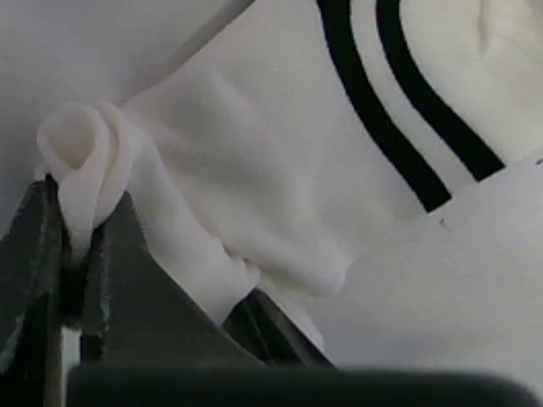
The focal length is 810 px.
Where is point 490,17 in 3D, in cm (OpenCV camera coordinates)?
(4.4, -3.8, 16.9)

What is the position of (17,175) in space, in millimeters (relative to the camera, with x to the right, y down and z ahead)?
(-47, -5, 146)

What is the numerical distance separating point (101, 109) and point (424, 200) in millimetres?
85

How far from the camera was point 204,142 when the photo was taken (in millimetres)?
157

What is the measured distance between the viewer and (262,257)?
0.586 feet

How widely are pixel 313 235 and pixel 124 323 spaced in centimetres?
10.2

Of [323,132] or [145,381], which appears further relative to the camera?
[323,132]

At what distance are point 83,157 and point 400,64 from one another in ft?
0.226

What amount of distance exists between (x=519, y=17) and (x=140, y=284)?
0.109 meters

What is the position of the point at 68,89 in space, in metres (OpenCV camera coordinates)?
(-0.036, -0.020, 0.141)

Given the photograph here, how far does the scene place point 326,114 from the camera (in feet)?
0.555

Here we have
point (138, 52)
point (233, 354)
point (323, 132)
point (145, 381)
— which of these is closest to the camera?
point (145, 381)

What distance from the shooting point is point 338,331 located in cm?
22.9

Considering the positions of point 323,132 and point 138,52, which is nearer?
point 138,52

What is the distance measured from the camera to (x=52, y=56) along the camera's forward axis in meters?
0.135

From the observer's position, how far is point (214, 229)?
169mm

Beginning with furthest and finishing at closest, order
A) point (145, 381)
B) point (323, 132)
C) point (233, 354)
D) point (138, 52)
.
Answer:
1. point (323, 132)
2. point (138, 52)
3. point (233, 354)
4. point (145, 381)

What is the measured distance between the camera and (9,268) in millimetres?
99

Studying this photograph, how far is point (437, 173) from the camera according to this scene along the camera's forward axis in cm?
19.1

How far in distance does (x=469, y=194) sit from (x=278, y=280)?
6.2cm

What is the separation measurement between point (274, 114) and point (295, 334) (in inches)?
1.78

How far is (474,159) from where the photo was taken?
0.191 metres
